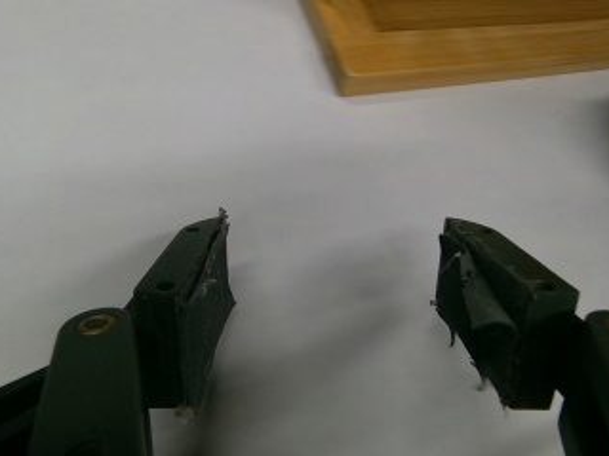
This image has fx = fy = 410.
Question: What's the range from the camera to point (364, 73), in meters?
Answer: 0.147

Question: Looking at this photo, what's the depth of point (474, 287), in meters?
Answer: 0.082

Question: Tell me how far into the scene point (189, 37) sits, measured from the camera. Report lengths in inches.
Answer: 5.9

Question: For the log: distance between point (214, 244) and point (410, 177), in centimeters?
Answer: 8.4

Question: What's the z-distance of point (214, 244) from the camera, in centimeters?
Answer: 8.5

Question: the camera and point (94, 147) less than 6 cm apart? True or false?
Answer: False

